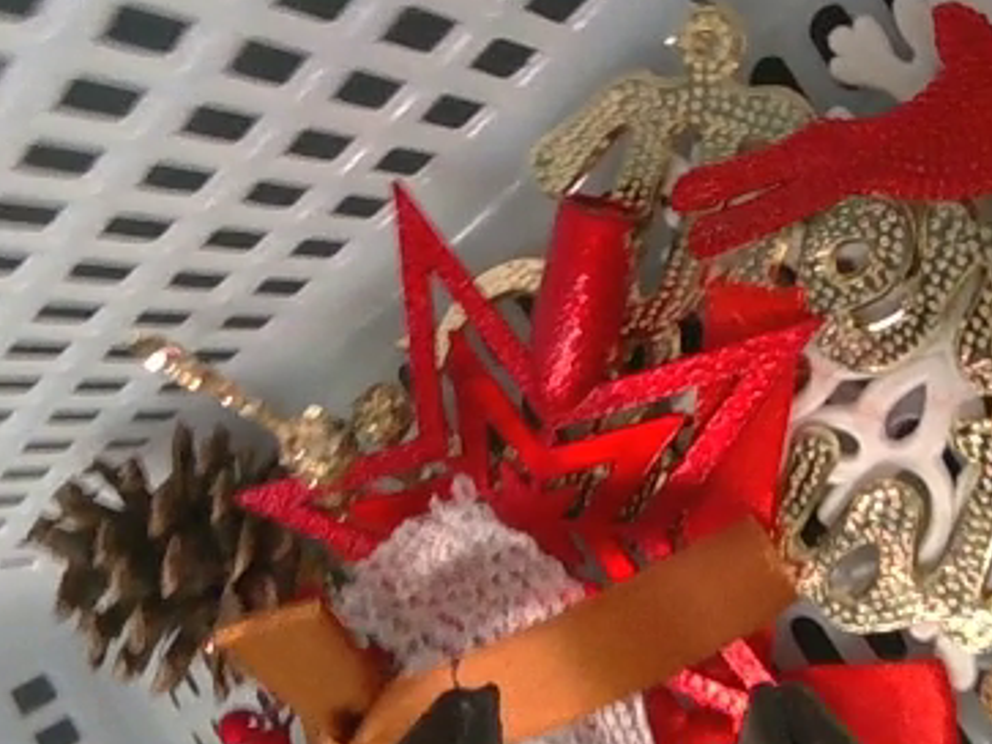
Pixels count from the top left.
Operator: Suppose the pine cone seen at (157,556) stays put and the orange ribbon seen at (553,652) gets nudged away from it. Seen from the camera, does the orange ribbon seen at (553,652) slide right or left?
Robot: right
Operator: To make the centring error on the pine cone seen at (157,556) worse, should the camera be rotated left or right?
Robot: right
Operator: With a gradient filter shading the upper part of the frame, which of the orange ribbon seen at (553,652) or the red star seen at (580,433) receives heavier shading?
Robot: the red star
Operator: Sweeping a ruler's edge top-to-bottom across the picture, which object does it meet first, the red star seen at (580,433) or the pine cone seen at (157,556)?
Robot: the red star
